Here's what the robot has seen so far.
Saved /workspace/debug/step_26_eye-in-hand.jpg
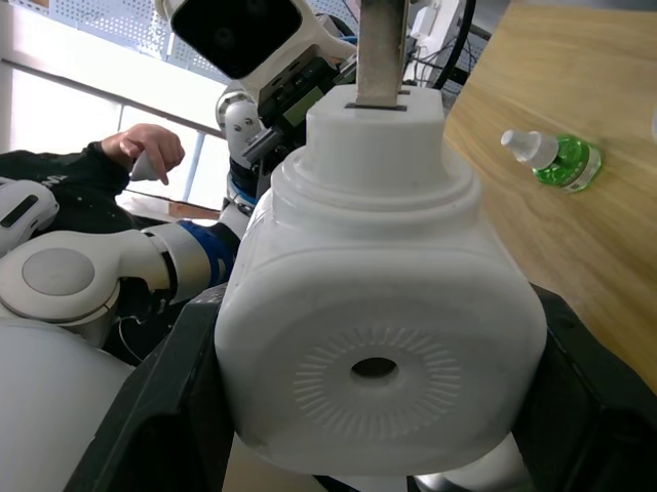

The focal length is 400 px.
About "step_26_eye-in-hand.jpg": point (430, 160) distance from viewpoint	0.062 metres.
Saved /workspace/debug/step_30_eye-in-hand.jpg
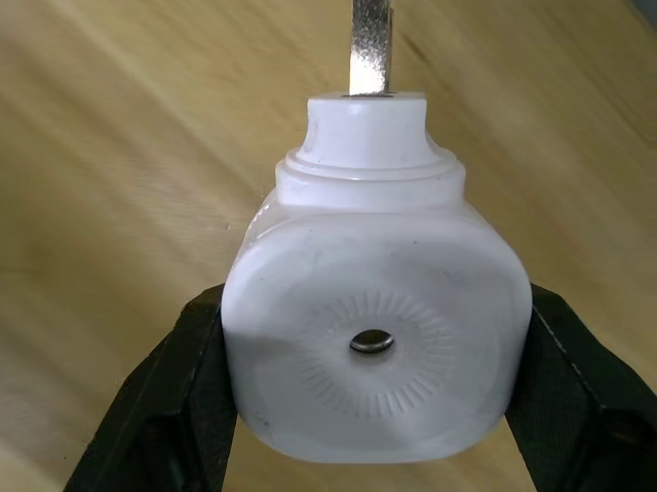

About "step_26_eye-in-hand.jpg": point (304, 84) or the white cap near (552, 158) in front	Point (304, 84).
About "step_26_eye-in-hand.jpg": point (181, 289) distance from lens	0.308 metres.
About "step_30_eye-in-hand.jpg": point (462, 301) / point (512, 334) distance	0.013 metres.
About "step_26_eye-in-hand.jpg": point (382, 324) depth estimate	0.062 metres.
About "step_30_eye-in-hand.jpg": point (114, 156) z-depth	0.114 metres.
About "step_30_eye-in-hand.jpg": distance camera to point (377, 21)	0.071 metres.
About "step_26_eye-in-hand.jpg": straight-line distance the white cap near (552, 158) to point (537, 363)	0.315 metres.
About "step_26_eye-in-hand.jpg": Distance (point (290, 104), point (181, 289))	0.192 metres.
